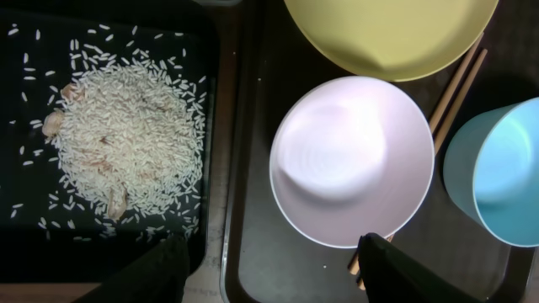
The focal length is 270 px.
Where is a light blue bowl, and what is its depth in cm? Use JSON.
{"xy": [491, 163], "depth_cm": 25.4}
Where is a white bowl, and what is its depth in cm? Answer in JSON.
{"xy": [352, 156], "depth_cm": 23.1}
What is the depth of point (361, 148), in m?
0.23
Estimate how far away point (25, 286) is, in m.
0.21
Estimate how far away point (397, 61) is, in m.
0.23
